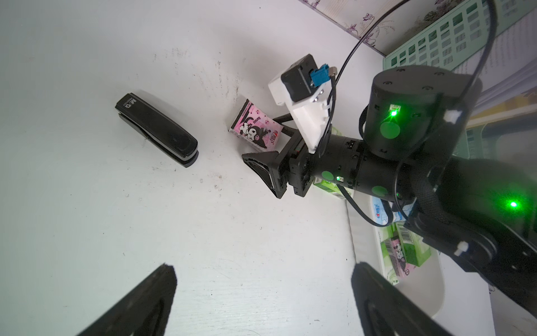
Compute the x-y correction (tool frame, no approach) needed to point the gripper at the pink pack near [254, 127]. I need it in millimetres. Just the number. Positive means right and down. (-17, -1)
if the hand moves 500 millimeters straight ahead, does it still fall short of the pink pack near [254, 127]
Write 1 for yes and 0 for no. 0
